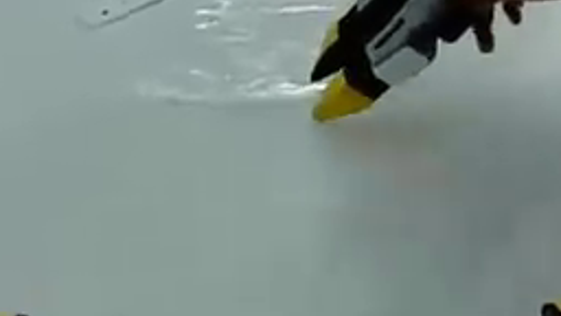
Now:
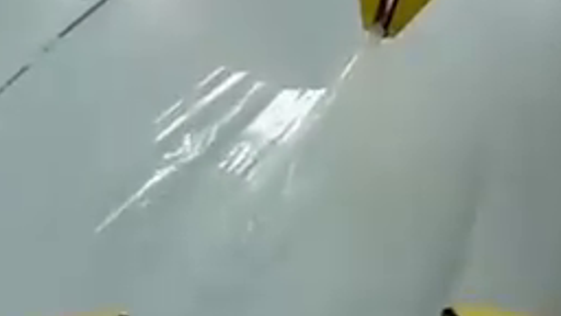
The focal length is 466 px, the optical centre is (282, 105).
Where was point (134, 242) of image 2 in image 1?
[245, 141]
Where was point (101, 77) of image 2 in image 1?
[247, 16]
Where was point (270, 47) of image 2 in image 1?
hidden
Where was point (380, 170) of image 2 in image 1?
[469, 144]
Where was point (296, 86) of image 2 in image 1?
hidden
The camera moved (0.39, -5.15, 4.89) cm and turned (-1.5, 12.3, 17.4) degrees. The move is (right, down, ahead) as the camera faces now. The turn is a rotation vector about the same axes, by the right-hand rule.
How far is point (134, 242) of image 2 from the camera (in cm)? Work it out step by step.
In image 1: (245, 141)
Lens distortion: too large to triangulate
Depth ~ 27.5 cm
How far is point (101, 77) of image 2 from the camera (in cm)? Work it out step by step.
In image 1: (247, 16)
Lens distortion: too large to triangulate
Depth ~ 43.2 cm
